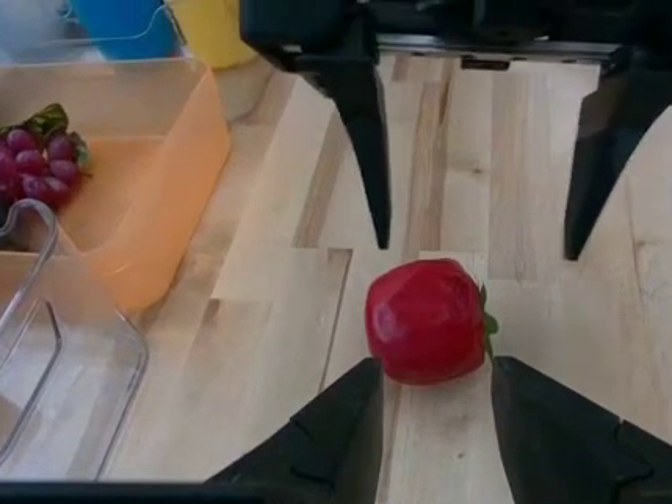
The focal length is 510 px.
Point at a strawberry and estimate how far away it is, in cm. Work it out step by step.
Position in the image: (428, 320)
Opposite edges: (427, 259), (427, 384)
Apparent span = 384 - 259 = 125 px
True span ≈ 6.0 cm
Distance from the camera = focal length × true span / apparent span = 510 × 6.0 / 125 = 24.5 cm
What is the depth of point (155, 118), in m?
0.414
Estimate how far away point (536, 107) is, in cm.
39.8
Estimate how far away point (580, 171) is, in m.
0.210
